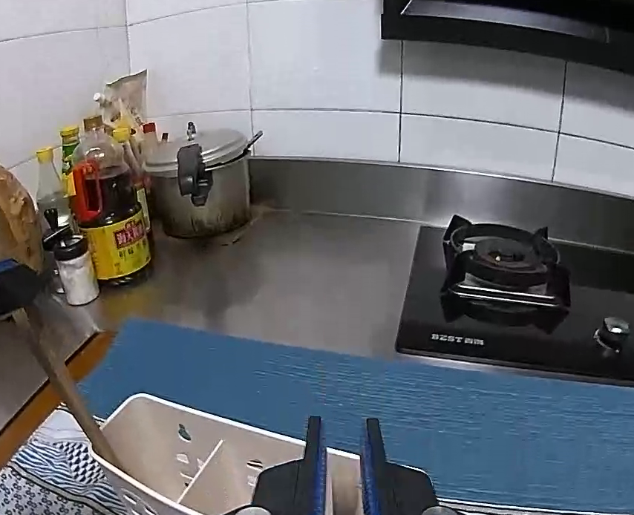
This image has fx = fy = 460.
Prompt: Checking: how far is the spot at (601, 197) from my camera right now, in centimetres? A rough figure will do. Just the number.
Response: 81

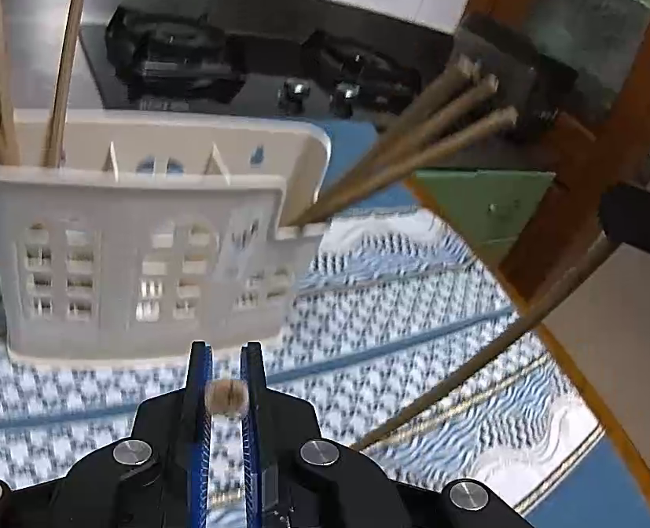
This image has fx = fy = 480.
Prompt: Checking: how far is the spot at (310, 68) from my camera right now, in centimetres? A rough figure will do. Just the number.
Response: 95

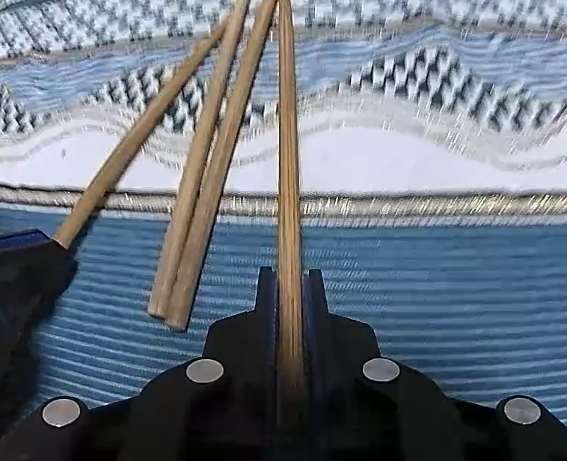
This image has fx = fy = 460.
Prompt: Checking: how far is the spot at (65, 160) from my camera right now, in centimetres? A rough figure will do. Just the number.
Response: 20

